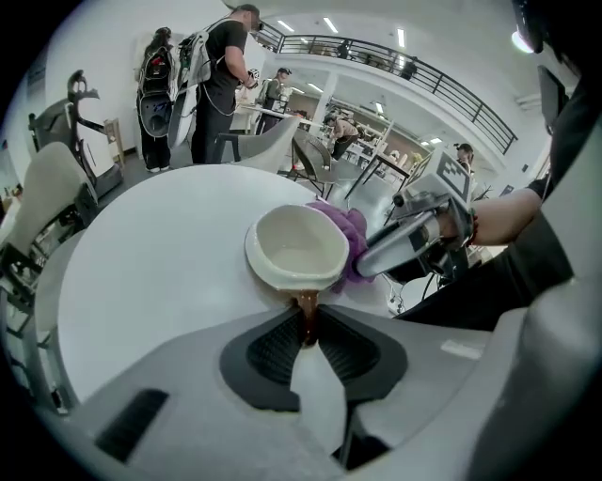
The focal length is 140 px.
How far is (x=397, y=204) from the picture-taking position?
0.612 feet

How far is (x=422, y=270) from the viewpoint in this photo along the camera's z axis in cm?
16.4

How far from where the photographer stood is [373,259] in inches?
5.92
